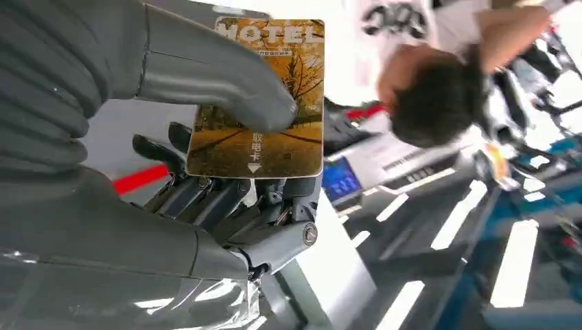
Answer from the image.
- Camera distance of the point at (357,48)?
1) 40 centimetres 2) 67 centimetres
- 2) 67 centimetres
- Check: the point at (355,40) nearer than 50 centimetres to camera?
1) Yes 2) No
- 2) No
